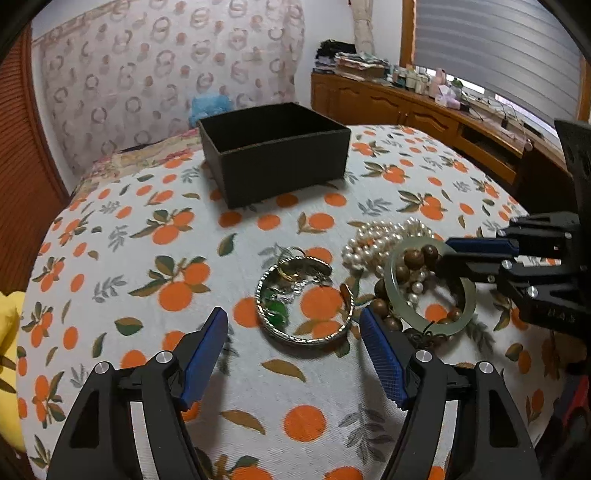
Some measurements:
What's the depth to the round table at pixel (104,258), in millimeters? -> 163 millimetres from the camera.
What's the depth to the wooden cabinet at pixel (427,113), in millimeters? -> 1070 millimetres from the camera.
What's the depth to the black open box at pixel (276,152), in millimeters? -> 183 millimetres from the camera.
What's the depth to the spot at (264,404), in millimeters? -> 98 millimetres from the camera.
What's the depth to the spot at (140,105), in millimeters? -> 1353 millimetres from the camera.
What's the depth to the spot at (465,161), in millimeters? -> 321 millimetres from the camera.
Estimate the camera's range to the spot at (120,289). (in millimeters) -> The spot at (120,289) sits about 142 millimetres away.
